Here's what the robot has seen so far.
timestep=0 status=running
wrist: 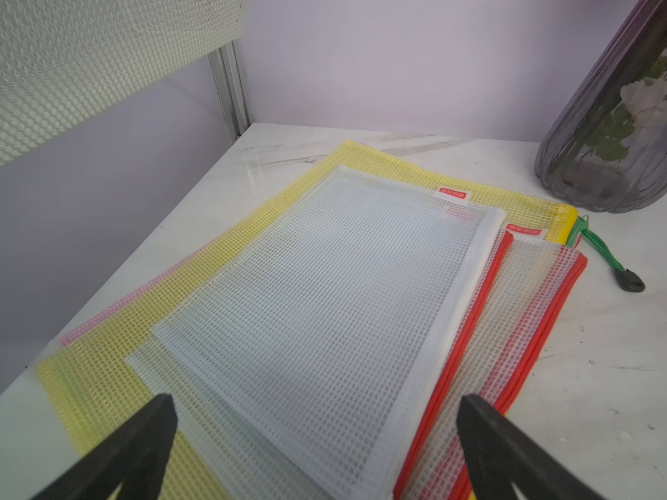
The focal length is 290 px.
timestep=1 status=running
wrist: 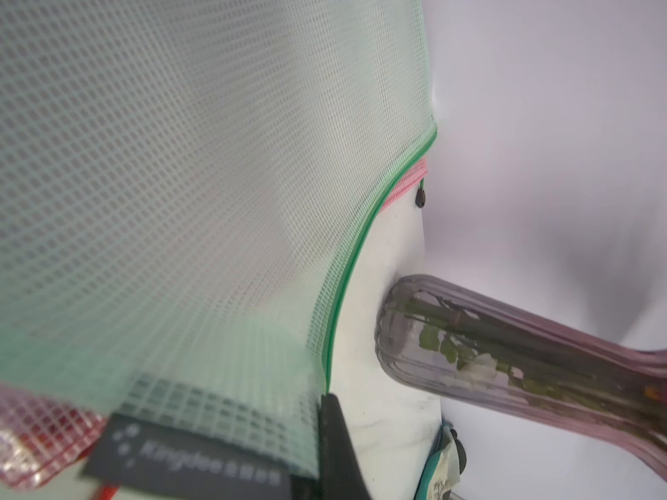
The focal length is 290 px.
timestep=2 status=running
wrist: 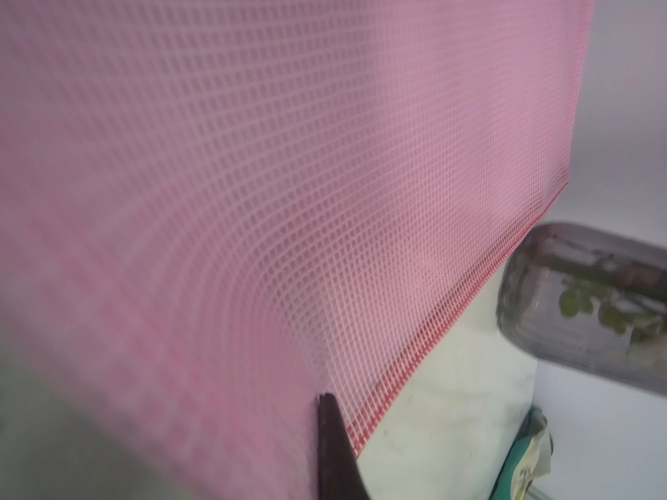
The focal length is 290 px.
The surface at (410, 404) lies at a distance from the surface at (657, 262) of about 17.7 cm.
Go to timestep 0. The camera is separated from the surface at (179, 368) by 18.4 cm.
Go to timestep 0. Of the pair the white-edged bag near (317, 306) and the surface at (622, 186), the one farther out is the surface at (622, 186).
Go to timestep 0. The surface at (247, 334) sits 19.9 cm from the camera.
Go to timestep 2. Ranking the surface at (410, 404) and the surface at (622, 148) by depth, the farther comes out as the surface at (622, 148).
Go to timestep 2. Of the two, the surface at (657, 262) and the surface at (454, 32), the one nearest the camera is the surface at (454, 32).
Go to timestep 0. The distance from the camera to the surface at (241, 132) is 45.0 cm.
